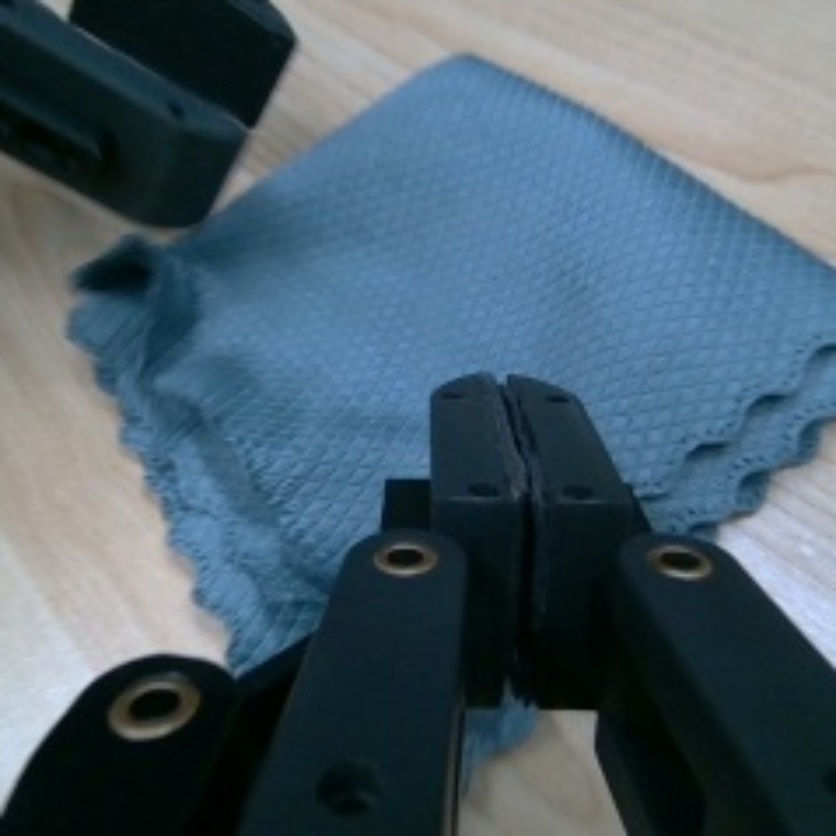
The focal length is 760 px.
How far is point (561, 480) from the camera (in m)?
0.075
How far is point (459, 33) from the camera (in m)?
0.214
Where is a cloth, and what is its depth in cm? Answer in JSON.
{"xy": [477, 239], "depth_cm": 15.8}
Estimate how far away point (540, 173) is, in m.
0.158
